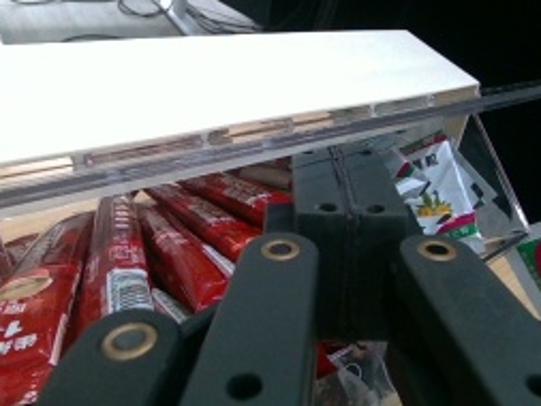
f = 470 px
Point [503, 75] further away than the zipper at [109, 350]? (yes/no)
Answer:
I can't find the zipper in this picture.
Find the distance between point [308, 266] and point [7, 253]. [cm] A rough figure will do. Tell me briefly.
Answer:
approx 16 cm
Give a pixel on any red packets, and its distance along the optical axis in cm.
Answer:
[114, 261], 15 cm
Please report the distance between the lens and point [78, 88]. [cm] A rough figure will do. Tell me briefly.
Answer:
Looks like 17 cm.
